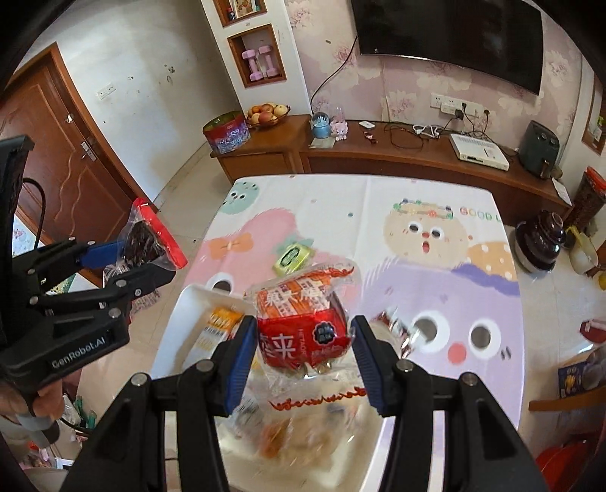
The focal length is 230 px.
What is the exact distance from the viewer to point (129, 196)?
1.620 m

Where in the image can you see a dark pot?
(542, 242)

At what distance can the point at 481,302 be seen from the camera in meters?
0.291

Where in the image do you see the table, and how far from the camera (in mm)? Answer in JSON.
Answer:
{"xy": [417, 197], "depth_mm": 434}

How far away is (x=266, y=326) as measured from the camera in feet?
0.354

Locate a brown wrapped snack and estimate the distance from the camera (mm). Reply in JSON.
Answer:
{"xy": [396, 326], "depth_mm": 298}

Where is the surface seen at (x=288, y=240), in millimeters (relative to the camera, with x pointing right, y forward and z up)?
(-30, 438, 37)

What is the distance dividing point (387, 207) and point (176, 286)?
4.306 ft

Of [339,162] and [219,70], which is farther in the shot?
[219,70]

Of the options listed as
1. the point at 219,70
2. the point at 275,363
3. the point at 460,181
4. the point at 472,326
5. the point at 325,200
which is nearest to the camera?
the point at 275,363

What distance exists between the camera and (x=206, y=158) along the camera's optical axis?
2.139 m

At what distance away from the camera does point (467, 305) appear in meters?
0.297

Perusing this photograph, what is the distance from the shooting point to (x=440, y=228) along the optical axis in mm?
382

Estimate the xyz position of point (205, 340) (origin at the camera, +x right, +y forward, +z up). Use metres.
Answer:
(-0.148, 0.313, -0.121)

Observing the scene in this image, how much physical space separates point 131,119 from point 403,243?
7.374 feet

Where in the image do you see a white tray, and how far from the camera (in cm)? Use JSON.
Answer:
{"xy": [189, 303], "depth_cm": 33.1}

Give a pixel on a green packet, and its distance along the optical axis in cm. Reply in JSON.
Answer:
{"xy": [292, 259], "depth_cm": 39.2}

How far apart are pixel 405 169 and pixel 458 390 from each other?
1187 mm

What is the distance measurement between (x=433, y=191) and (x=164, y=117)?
236.3cm

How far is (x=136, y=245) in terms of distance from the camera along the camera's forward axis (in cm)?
14.0

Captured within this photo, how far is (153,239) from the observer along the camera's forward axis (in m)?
0.137

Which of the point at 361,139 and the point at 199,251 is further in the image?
the point at 361,139
